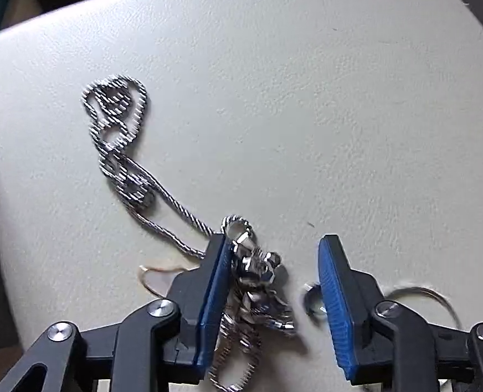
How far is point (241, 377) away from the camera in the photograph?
4.56 inches

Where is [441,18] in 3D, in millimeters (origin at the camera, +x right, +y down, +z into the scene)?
(128, -112, 170)

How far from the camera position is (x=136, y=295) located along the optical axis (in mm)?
125

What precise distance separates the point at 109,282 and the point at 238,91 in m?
0.101

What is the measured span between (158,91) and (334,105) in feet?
0.274

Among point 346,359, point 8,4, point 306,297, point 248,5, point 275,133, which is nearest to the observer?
point 346,359

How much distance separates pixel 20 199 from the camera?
0.136m

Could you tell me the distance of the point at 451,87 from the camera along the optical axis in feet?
0.504

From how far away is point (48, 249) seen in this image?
129mm

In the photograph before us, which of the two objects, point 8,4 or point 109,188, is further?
point 8,4

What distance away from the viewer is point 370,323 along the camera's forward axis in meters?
0.077

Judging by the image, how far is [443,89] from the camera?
0.503 ft

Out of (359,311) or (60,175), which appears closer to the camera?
(359,311)

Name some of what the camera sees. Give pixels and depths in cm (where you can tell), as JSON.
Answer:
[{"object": "white table", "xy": [325, 103], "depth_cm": 15.1}, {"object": "small ring", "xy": [311, 300]}]

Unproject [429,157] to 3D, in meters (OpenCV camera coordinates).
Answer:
(0.087, -0.016, 0.142)

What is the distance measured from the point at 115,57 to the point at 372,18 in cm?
14.7

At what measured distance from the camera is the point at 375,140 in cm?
14.5

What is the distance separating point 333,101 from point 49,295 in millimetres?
154
